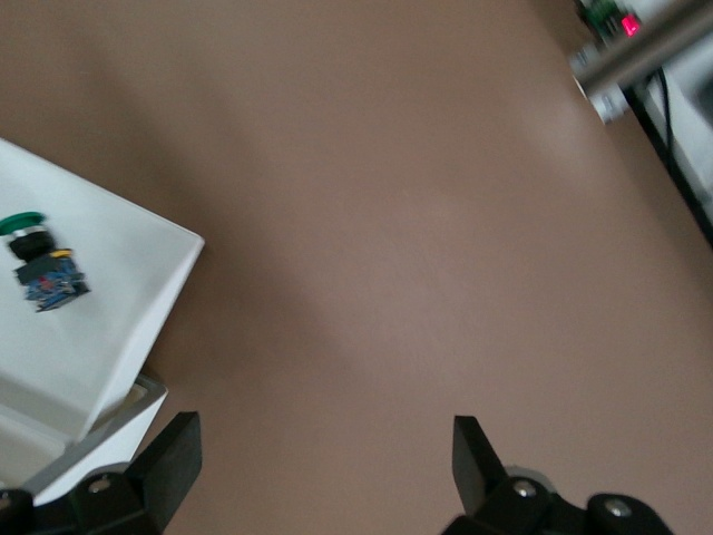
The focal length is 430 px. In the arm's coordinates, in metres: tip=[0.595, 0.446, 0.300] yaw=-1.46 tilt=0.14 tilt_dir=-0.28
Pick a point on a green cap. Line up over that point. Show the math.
Green cap: at (23, 220)
Spot straight below the gripper: (331, 329)
Error right in the picture ~ -0.252 m
Error up in the picture ~ 0.107 m
Picture right, in the arm's axes = (cos(yaw), sin(yaw)) = (cos(-1.46), sin(-1.46)) = (0.111, -0.994)
Picture up, in the arm's axes = (-sin(yaw), cos(yaw)) = (0.994, 0.111)
Move = error right * picture right + error up * picture up = -0.252 * (0.111, -0.994) + 0.107 * (0.994, 0.111) = (0.078, 0.262) m
New position = tip + move = (0.595, 0.446) + (0.078, 0.262) = (0.673, 0.708) m
Length of the move = sqrt(0.078**2 + 0.262**2) = 0.273 m
Already lined up (within 0.02 m)? 0.273 >= 0.02, so no
